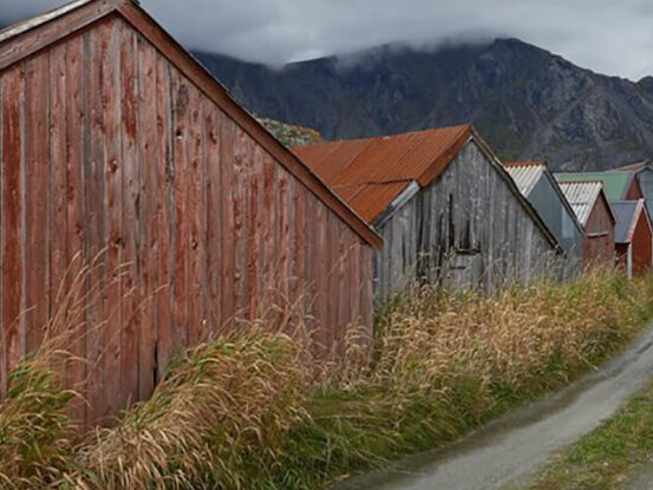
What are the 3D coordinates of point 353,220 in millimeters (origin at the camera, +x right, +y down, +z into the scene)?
(317, -290, 8156)

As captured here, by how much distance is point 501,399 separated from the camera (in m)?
8.72

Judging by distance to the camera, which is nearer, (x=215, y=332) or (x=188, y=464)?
(x=188, y=464)

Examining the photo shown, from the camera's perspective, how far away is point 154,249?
625 cm

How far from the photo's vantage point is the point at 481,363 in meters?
8.63

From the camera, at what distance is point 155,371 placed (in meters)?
6.31

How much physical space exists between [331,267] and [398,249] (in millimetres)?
3679

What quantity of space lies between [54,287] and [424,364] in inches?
160

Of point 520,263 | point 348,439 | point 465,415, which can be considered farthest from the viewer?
point 520,263

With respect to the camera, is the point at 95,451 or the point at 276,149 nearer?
the point at 95,451

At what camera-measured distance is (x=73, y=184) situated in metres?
5.64

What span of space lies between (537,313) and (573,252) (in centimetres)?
1033

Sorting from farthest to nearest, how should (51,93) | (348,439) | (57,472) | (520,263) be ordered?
(520,263), (348,439), (51,93), (57,472)

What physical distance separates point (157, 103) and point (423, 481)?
408cm

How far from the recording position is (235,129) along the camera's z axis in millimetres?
6909

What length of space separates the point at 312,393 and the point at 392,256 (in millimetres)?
4433

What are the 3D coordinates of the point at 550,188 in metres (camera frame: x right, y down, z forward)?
(6.06, -1.53, 18.86)

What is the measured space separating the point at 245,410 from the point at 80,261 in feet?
5.84

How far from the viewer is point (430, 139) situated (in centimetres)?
1297

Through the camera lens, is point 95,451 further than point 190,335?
No

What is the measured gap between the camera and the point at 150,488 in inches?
193

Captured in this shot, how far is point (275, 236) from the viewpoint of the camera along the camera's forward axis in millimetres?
7405

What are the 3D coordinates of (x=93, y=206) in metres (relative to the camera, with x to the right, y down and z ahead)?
(-1.91, -0.32, 5.79)
